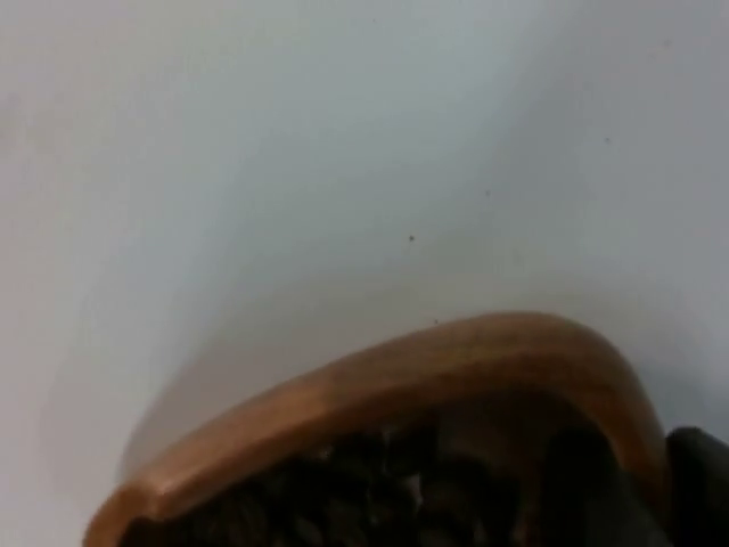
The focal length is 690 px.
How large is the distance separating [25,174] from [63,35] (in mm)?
24

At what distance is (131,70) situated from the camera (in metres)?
0.119

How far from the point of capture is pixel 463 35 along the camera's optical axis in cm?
11.8

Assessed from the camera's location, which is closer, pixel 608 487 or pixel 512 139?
pixel 608 487

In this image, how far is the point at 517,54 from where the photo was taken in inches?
4.64

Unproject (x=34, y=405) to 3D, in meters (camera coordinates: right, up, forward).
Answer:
(-0.059, -0.020, 0.126)

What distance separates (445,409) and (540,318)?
0.087ft

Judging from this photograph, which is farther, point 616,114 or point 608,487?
point 616,114

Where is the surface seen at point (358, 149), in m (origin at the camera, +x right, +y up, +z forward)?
(-0.001, 0.025, 0.120)

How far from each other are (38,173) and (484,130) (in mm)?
77

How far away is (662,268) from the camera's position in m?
0.122

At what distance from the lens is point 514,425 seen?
11.0cm

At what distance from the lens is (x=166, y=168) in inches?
4.75

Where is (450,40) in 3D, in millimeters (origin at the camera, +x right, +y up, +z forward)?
(15, 43, 118)

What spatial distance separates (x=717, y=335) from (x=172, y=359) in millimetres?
96

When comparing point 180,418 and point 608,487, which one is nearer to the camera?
point 608,487

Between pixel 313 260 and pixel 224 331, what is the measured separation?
0.067 feet

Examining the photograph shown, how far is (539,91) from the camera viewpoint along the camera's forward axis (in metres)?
0.119

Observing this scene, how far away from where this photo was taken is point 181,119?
12.0 centimetres

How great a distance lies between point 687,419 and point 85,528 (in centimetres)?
11.0

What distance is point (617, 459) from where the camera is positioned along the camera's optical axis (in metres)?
0.113
